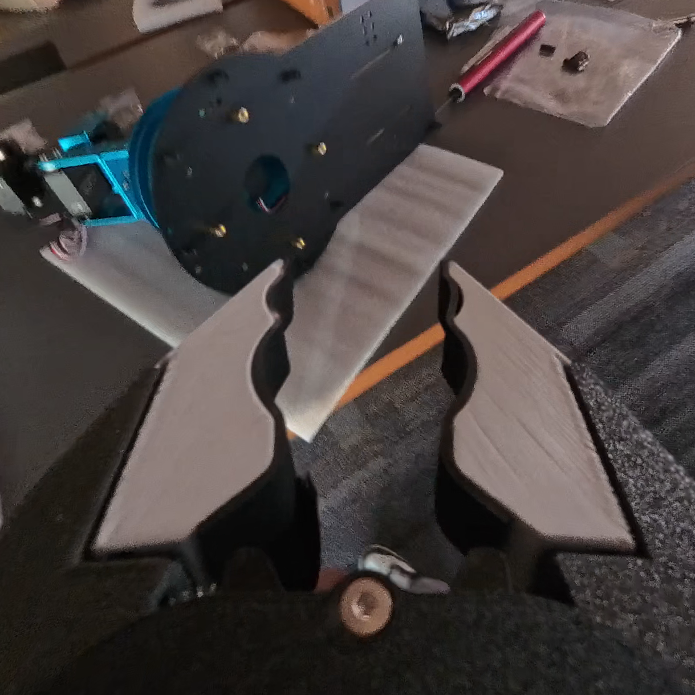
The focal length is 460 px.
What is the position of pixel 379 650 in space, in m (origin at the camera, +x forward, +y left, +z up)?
(0.052, -0.004, -0.032)

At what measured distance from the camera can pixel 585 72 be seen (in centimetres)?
43.0

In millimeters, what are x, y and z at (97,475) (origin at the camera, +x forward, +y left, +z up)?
(74, 38, -19)

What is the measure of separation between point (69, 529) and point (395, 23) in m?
0.397

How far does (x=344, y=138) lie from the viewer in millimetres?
344

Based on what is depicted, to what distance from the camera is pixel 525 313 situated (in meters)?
1.513

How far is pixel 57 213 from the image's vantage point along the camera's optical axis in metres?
0.447

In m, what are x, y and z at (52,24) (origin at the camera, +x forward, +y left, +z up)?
(0.661, 0.430, 0.478)

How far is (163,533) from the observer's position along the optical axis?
0.220 ft

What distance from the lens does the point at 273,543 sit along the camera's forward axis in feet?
0.864

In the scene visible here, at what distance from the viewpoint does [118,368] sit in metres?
0.355

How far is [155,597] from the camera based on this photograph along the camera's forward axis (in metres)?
0.060

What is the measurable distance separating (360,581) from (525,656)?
0.066 ft

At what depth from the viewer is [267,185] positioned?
0.326 meters

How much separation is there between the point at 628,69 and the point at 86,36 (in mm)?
694
